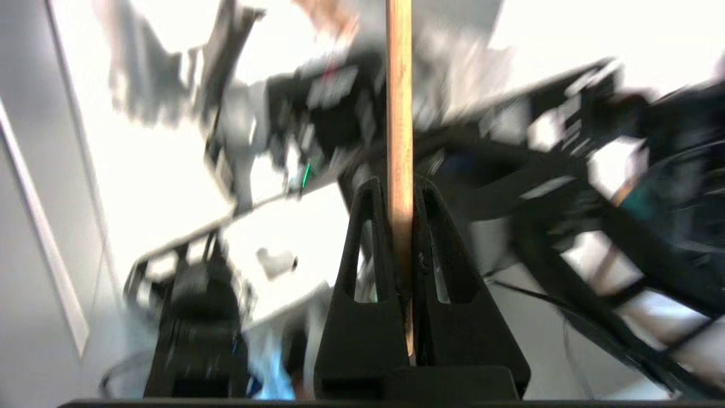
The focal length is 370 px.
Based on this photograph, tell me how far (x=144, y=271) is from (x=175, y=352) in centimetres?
16.6

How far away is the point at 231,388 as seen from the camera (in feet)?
1.062

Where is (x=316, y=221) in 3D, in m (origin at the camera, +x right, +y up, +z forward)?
(-0.058, -0.017, 0.481)

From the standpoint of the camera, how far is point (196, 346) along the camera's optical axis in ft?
1.129

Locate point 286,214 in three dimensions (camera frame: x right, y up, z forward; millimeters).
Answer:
(-95, -8, 470)

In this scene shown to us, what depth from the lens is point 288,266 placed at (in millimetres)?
498

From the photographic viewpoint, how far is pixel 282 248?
0.487m

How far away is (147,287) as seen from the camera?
45.4cm

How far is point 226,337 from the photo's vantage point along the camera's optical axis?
0.360m

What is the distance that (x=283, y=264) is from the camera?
1.625 feet

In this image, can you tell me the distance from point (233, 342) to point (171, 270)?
0.154 metres

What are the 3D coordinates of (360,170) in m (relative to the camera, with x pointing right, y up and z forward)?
(-0.001, 0.050, 0.480)

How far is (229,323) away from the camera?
14.71 inches

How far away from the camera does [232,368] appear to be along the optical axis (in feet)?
1.112

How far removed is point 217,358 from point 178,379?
0.036m
